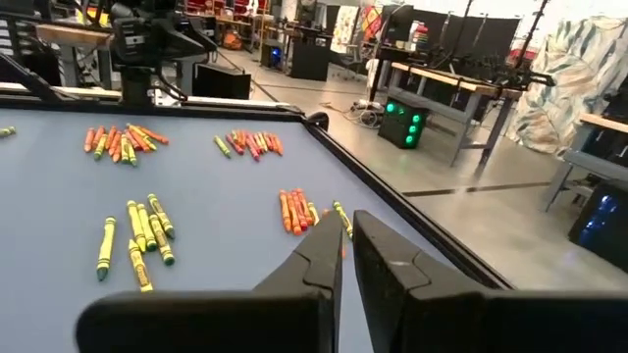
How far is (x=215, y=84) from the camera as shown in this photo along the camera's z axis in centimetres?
288.5

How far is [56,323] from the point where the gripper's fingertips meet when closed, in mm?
248

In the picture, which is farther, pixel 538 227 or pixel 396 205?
pixel 538 227

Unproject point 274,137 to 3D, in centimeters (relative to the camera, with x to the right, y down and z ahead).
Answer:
(-7.7, -7.9, 65.3)

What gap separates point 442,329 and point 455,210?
271.2cm

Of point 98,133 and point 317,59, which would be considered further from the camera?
point 317,59

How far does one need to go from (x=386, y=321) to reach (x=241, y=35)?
6.457 m

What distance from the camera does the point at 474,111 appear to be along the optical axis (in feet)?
10.426

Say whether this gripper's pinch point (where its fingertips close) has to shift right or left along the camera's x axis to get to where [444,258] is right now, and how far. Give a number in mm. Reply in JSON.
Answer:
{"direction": "right", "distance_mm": 151}

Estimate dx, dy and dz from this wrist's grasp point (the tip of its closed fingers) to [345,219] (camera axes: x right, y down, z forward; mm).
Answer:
(34, 38, 317)

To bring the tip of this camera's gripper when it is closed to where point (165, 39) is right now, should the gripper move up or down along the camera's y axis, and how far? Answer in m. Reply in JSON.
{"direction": "up", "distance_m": 0.227}

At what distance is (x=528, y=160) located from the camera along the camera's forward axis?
163.64 inches

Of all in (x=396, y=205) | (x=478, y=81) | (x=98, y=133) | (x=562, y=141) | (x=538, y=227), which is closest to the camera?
(x=396, y=205)

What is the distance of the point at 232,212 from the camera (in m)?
0.397

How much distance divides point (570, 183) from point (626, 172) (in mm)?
581

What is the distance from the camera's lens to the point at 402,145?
3687 mm

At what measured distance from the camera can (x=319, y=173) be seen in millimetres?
548

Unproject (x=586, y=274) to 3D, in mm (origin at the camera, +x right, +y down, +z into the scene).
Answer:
(1741, 619, 2010)

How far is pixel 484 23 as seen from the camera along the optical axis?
381.0cm

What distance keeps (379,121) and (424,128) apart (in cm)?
58.6

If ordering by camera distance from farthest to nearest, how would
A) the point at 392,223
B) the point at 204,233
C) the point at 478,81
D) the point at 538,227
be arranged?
the point at 478,81 > the point at 538,227 > the point at 392,223 > the point at 204,233

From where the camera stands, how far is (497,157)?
4.038 m

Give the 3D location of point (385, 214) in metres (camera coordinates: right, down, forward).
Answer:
(0.104, 0.054, 0.458)

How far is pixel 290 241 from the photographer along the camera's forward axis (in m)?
0.365

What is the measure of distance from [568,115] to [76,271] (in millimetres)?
5490

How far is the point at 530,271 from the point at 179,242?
223.4 cm

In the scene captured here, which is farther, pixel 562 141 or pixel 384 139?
pixel 562 141
